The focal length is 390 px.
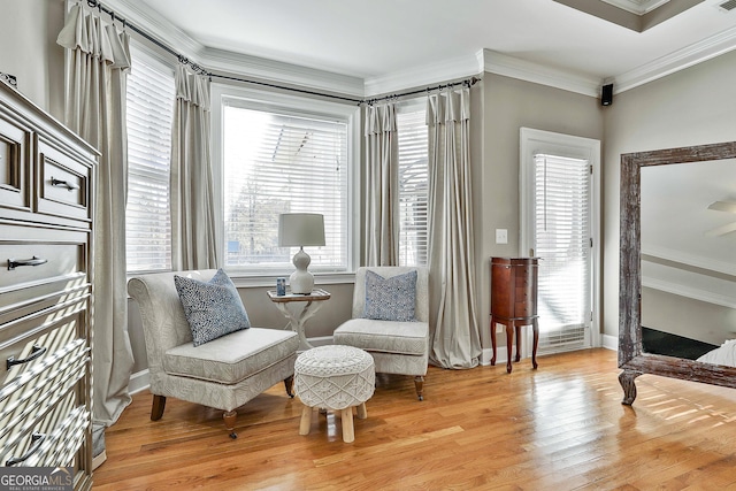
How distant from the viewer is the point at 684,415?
2.47m

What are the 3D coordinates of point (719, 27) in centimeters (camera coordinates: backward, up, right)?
(-299, 168, 269)

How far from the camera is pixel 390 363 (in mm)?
2805

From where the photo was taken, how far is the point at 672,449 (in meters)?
2.08

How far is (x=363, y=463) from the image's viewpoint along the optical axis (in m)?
1.94

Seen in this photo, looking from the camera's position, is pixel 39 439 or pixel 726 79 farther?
pixel 726 79

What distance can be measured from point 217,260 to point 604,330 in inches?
155

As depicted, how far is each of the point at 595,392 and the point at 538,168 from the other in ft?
6.64

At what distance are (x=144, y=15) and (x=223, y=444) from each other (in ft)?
9.49

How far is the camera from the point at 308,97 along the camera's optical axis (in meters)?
3.78

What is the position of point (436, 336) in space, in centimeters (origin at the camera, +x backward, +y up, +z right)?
(-354, -82, 62)

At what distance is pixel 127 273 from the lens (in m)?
2.74

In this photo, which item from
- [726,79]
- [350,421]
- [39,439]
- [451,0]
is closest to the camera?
[39,439]

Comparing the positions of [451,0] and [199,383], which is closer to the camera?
[199,383]

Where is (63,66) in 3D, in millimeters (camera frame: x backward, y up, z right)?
(-2307, 1060, -1797)

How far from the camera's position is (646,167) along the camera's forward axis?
103 inches

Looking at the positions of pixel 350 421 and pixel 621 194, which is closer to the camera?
pixel 350 421

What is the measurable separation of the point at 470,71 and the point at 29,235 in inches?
136

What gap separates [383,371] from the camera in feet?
9.23

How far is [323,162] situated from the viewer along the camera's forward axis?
3924 millimetres

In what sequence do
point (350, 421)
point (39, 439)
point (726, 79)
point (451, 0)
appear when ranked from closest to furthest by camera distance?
point (39, 439) → point (350, 421) → point (451, 0) → point (726, 79)

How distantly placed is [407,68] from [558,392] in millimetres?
3058

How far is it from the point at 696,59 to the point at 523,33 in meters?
1.55
